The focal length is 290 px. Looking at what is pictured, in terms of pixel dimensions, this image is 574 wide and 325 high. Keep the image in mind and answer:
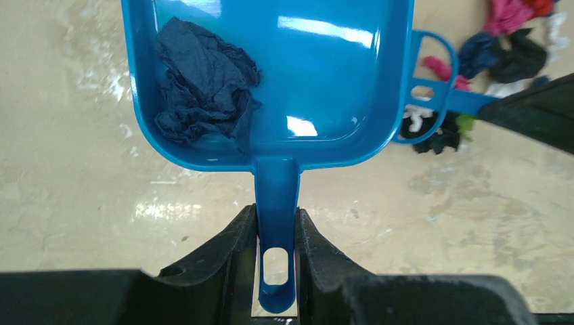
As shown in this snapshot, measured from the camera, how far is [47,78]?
0.917 ft

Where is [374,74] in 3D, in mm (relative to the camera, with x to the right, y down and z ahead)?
(42, -46, 146)

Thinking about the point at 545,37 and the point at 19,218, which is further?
the point at 545,37

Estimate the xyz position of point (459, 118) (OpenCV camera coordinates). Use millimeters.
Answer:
(193, -54, 330)

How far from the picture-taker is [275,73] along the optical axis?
141 mm

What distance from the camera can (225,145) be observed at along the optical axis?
142 millimetres

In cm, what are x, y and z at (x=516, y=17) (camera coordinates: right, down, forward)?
(26.3, -17.2, 33.7)

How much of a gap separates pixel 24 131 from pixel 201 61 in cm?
27.5

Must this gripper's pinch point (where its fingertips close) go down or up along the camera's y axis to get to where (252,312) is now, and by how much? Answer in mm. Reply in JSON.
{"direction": "down", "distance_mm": 157}

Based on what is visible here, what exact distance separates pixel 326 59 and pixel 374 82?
0.027 m

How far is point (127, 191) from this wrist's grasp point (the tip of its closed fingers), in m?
0.232

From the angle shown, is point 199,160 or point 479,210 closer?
point 199,160

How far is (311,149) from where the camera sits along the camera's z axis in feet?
0.468

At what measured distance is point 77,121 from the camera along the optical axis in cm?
29.0

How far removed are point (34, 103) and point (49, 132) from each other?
30mm

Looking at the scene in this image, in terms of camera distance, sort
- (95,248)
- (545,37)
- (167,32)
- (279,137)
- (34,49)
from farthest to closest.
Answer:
1. (545,37)
2. (95,248)
3. (34,49)
4. (279,137)
5. (167,32)

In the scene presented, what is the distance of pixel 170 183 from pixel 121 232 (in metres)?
0.076

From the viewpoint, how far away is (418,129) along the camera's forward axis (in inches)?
13.07

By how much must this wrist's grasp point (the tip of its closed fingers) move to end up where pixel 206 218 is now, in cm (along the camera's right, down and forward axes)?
(-8.9, 3.6, 18.1)

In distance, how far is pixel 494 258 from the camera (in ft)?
1.372

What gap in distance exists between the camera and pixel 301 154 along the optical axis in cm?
13.9

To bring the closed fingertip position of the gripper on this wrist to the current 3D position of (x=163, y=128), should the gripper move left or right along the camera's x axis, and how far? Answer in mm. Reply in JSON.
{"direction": "left", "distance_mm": 48}

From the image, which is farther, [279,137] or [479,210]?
[479,210]

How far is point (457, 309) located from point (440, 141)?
34.0 centimetres

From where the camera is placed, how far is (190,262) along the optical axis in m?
0.079

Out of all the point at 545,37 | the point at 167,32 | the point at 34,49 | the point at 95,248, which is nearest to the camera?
the point at 167,32

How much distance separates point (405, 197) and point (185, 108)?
320mm
